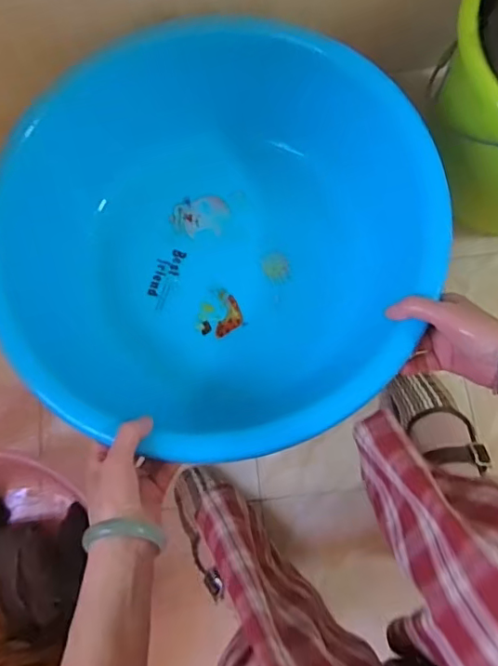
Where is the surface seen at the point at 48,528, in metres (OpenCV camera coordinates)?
(-0.259, 0.244, 0.726)

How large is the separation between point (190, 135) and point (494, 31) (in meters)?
0.376

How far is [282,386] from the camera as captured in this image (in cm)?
66.8

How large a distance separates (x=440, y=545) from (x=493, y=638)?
0.163 feet

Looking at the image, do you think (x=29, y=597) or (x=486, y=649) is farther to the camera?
(x=29, y=597)

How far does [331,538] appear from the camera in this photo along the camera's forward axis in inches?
28.62

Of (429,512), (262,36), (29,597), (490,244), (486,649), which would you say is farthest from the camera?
(490,244)

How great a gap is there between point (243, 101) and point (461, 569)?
0.563 metres

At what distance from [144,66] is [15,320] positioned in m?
0.351

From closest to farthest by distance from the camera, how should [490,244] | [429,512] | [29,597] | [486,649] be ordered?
[486,649] < [429,512] < [29,597] < [490,244]

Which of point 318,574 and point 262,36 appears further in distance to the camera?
point 318,574

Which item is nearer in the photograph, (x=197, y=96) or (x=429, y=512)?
(x=429, y=512)

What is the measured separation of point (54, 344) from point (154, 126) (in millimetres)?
306

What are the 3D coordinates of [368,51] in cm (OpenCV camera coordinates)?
(20.0, -47.0, 83.9)

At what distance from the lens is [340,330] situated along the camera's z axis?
0.660 metres

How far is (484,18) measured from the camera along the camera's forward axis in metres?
0.523

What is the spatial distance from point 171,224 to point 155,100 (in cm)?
16.7

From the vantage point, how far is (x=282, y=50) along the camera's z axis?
61.3 cm

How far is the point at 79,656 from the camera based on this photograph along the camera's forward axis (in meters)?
0.398

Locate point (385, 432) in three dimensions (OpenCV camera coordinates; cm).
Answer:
(9.5, 6.7, 40.0)

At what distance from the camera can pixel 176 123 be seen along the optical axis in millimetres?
676

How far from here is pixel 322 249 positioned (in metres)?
0.690

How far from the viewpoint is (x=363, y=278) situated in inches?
25.97
